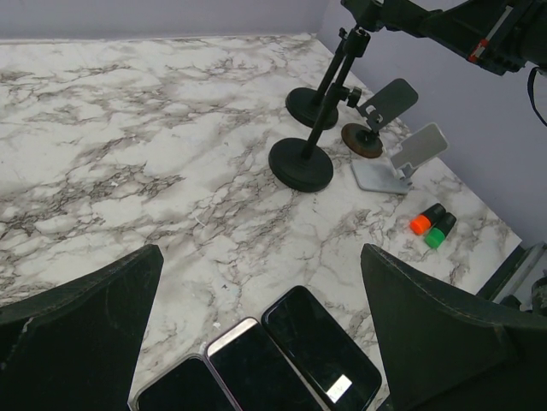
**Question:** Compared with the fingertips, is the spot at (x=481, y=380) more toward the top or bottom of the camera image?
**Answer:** bottom

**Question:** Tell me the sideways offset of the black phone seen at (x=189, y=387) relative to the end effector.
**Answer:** 0.077 m left

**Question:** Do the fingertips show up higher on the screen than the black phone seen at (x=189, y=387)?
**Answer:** yes

